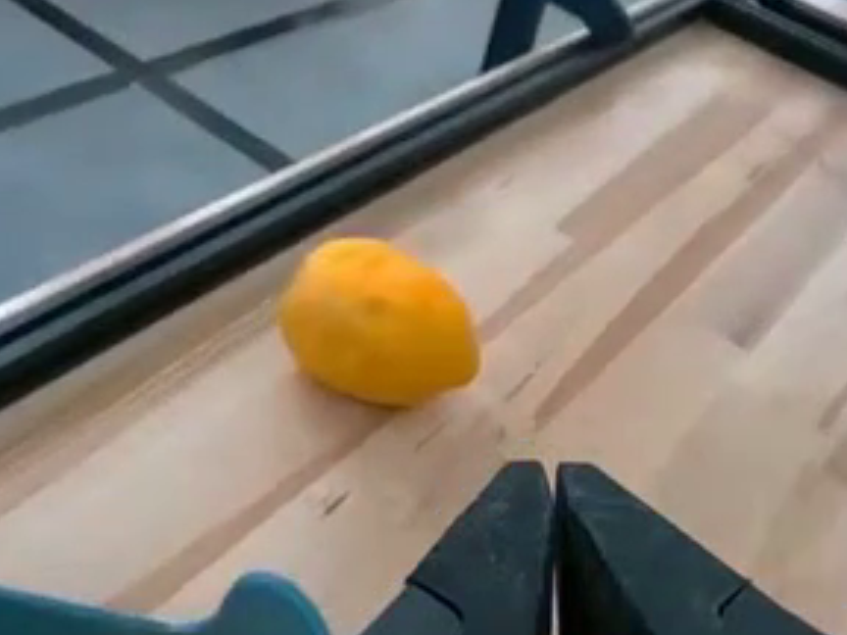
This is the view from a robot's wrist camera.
> Would a ruler show the orange-yellow round fruit at [377, 318] as wider than 4 centimeters?
yes
> The orange-yellow round fruit at [377, 318] — depth (centimetres)?
34 centimeters
